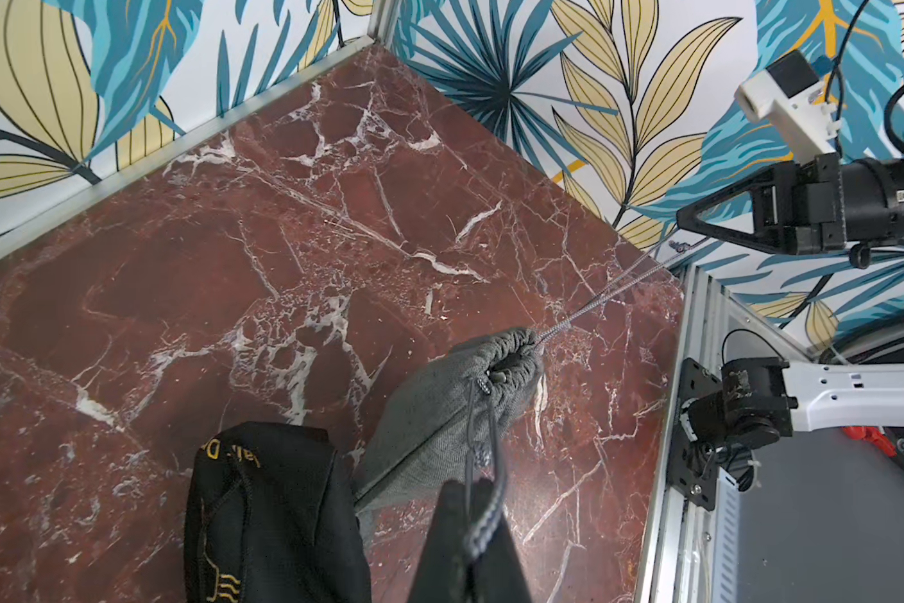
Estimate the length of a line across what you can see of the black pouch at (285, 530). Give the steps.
Physical size ~ 13.4 cm
Edge pixels: (184, 530), (358, 530)
Size in the image = 358 - 184 = 174 px
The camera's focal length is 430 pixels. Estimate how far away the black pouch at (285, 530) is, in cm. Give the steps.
Distance = focal length * physical size / size in the image = 430 * 13.4 / 174 = 33.1 cm
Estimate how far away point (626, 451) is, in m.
0.566
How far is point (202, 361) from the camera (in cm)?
42.3
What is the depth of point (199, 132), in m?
0.559
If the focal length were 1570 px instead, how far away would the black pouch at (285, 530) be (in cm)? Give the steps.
Distance = focal length * physical size / size in the image = 1570 * 13.4 / 174 = 120.9 cm
